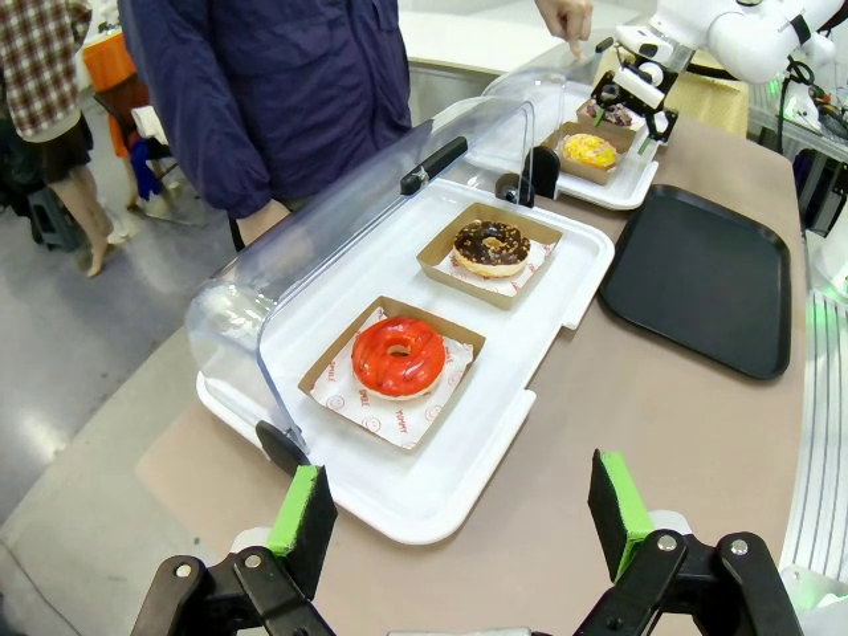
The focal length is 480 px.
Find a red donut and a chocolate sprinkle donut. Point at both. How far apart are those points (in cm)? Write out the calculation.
Red donut: at (399, 354), depth ≈ 46.7 cm
Chocolate sprinkle donut: at (484, 241), depth ≈ 57.8 cm
Gap in the image plane ≈ 16.3 cm
Depth gap = 57.8 − 46.7 = 11.1 cm
Total distance = √(gap in the image plane² + depth gap²) = √(16.3² + 11.1²) = 19.7 cm
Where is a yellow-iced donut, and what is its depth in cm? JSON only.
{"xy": [592, 151], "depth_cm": 72.4}
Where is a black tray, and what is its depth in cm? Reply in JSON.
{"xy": [698, 272], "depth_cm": 58.1}
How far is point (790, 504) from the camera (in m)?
0.357
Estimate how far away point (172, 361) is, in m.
1.579
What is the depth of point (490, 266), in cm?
54.9
